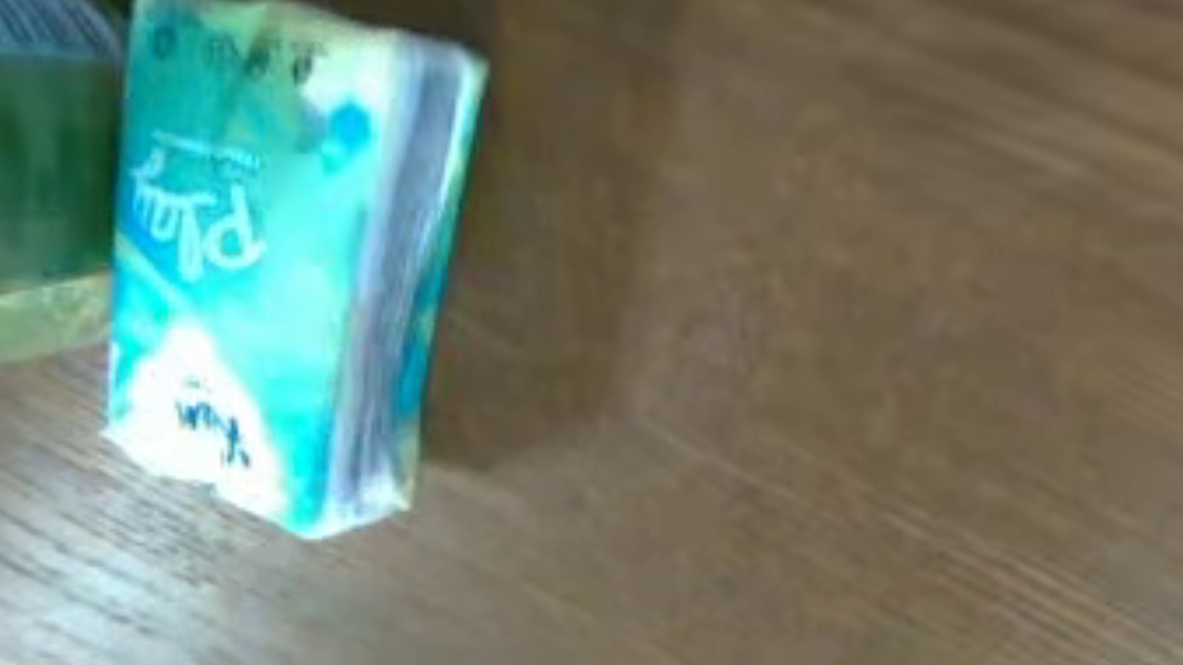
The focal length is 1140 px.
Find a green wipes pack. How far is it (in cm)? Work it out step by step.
Position in the image: (302, 113)
Opposite edges: (228, 497), (315, 11)
Span in the image = √((315 - 228)² + (497 - 11)²) = 494 px
Real span ≈ 7.2 cm
Distance = focal length × real span / span in the image = 1140 × 7.2 / 494 = 16.6 cm
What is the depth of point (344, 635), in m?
0.209
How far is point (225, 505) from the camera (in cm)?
21.3
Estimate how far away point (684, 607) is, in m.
0.186
